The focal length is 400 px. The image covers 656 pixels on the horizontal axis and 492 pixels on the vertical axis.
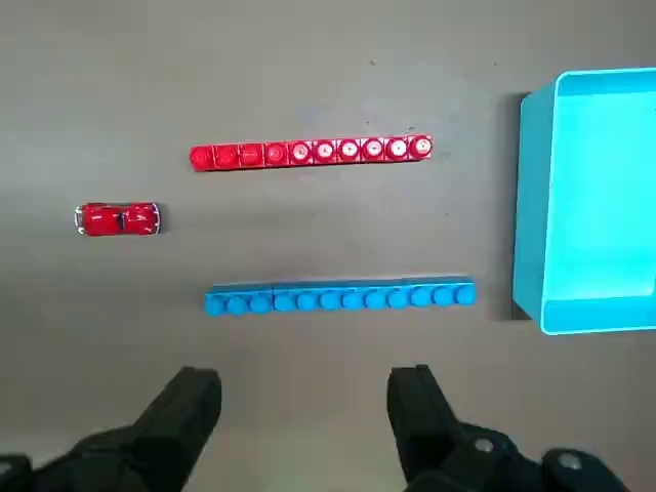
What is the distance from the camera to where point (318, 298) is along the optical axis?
0.55m

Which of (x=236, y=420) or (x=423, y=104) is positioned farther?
(x=236, y=420)

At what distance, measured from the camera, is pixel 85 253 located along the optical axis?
576mm

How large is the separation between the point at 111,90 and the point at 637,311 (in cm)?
79.7

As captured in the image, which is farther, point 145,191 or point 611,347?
point 611,347

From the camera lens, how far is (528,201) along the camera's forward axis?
533mm

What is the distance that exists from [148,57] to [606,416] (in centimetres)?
88.4

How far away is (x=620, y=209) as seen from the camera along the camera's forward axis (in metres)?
0.57

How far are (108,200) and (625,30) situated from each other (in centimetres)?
75.0

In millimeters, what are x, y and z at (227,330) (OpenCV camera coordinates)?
(-158, 122, 603)

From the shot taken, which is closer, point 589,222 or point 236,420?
point 589,222

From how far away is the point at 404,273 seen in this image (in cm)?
59.1

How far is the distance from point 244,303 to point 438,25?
1.497 ft

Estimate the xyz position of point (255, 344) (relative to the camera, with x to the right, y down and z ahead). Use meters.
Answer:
(-0.116, 0.145, 0.608)

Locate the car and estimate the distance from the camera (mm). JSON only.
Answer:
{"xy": [118, 219], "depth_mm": 528}

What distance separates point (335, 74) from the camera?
535 mm

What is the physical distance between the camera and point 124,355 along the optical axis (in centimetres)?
60.8

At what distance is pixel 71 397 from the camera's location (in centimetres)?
61.9
